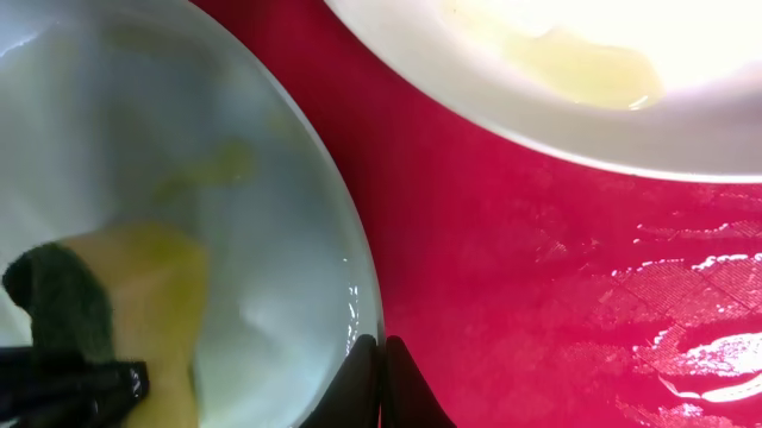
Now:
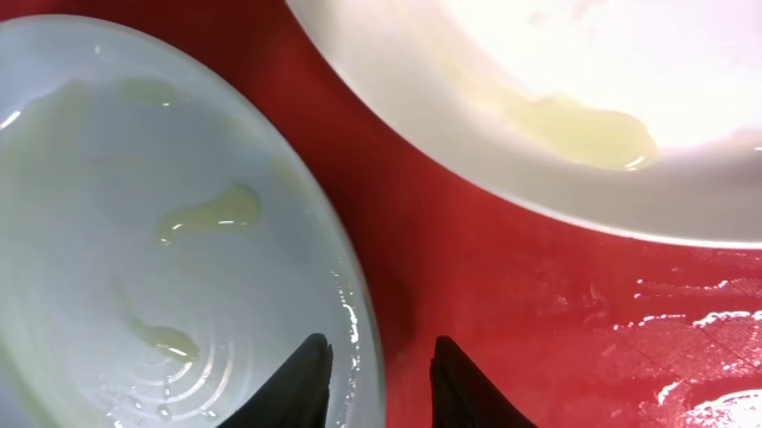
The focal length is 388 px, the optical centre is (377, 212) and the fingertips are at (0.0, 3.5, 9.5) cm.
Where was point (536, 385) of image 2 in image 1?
[533, 332]
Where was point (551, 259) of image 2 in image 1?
[552, 205]
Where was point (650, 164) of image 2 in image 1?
[654, 103]
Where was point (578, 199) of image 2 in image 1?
[580, 138]
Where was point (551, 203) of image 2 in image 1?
[554, 142]
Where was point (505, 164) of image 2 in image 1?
[505, 103]
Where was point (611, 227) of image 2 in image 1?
[613, 164]
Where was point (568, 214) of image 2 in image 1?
[571, 153]
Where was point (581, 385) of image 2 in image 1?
[578, 331]
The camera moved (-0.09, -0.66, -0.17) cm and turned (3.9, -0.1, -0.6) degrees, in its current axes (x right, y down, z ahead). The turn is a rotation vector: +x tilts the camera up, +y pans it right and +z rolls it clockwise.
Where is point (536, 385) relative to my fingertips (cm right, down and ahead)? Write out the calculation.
Match in image 1: (533, 332)
Lens distortion: small
With the camera's turn undone = (533, 332) rotated by (-3.9, 0.1, 0.6) degrees = (536, 363)
Shift in y = 363 - 385 = -22 px
Pixels from centre = 363 - 212 = 151 px
Depth = (focal length × move down - pixels from centre × move ahead) / shift = (388 × (-0.66) - 151 × (-0.17)) / (-22) = (-256.08 - (-25.67)) / (-22) = -230.41 / (-22) = 10.5 cm
Right of the camera = (x - centre x) × depth / focal length = (536 - 377) × 10.5 / 388 = 4.3 cm
Down from the camera = (y - centre y) × depth / focal length = (385 - 212) × 10.5 / 388 = 4.7 cm
From the fingertips = (right, down, depth) - fingertips = (4.3, 4.7, 10.5) - (0.0, 3.5, 9.5) = (4.3, 1.2, 1.0) cm
If I closed now, would that point be between the fingertips? maybe
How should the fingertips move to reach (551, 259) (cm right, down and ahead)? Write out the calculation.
Match in image 1: (552, 205)
Lens distortion: small
With the camera's turn undone = (552, 205) rotated by (-3.9, 0.1, 0.6) degrees = (553, 233)
Shift in y = 233 - 259 = -26 px
Pixels from centre = 233 - 212 = 21 px
Depth = (focal length × move down - pixels from centre × move ahead) / shift = (388 × (-0.66) - 21 × (-0.17)) / (-26) = (-256.08 - (-3.57)) / (-26) = -252.51 / (-26) = 9.7 cm
Right of the camera = (x - centre x) × depth / focal length = (551 - 377) × 9.7 / 388 = 4.3 cm
Down from the camera = (y - centre y) × depth / focal length = (259 - 212) × 9.7 / 388 = 1.2 cm
From the fingertips = (right, down, depth) - fingertips = (4.3, 1.2, 9.7) - (0.0, 3.5, 9.5) = (4.3, -2.3, 0.2) cm
If I closed now, would that point be between the fingertips? no
